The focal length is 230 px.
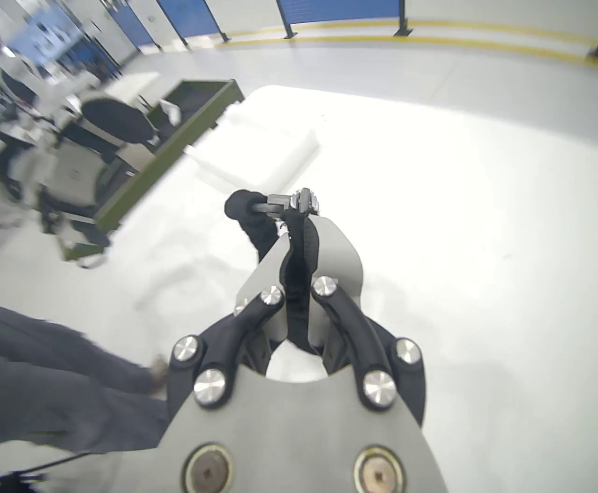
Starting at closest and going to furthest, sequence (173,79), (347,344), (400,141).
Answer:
(347,344)
(400,141)
(173,79)

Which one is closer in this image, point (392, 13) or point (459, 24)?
point (459, 24)

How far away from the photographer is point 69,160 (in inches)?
7.42

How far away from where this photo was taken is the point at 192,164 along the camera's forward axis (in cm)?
54.2

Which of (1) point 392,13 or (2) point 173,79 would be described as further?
(2) point 173,79

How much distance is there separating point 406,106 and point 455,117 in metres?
0.09

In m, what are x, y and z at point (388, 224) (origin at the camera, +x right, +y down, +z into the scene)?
(0.128, -0.018, 0.316)

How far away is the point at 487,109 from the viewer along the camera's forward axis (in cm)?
135.9

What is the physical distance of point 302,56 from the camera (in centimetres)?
237.9

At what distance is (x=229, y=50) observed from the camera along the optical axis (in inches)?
121.99

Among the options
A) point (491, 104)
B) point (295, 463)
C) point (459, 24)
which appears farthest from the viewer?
point (459, 24)

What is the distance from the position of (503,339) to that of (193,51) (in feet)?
16.91

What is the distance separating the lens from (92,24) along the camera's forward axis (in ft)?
10.96

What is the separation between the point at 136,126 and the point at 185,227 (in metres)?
0.27

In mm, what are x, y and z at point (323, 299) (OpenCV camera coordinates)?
(9, 22, 81)

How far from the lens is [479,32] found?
5.508 feet

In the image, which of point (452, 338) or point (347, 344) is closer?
point (347, 344)

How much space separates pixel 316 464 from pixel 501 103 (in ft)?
6.76

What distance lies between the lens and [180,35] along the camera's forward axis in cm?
349.9

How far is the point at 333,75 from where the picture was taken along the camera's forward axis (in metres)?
2.03

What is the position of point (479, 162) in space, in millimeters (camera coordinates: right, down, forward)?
(266, -110, 316)

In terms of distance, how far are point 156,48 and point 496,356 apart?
19.855 feet

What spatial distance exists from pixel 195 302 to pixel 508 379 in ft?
1.31
